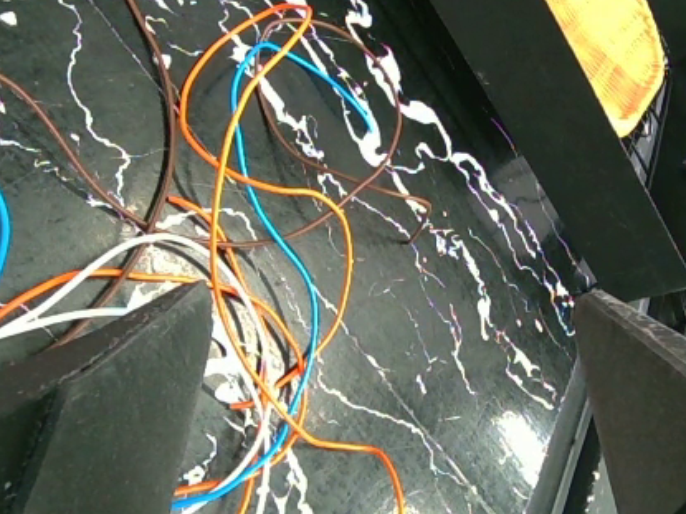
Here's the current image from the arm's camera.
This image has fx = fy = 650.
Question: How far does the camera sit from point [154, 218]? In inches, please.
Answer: 8.4 inches.

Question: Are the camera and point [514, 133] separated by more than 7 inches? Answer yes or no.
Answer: Yes.

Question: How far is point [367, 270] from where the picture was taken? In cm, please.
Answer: 27.5 centimeters.

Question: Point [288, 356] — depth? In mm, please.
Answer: 239 millimeters.

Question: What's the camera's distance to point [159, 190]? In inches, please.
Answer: 8.6 inches.

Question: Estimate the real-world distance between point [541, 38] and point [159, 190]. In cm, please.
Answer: 18.7 centimeters.

